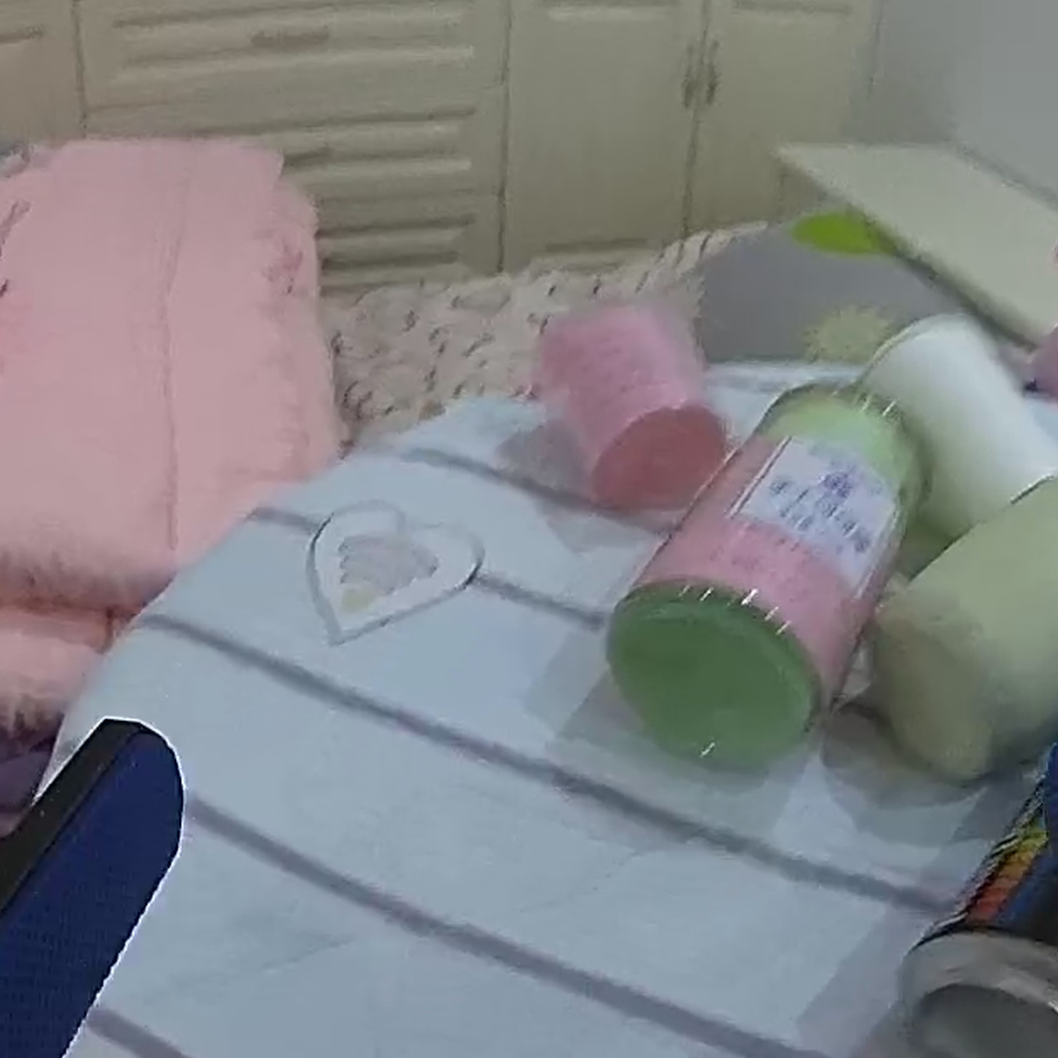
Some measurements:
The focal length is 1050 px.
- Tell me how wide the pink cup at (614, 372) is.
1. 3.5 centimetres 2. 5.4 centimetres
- 2
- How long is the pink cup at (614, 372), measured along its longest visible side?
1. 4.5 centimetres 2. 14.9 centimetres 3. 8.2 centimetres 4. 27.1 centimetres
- 3
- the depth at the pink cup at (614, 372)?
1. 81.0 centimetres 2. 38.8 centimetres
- 2
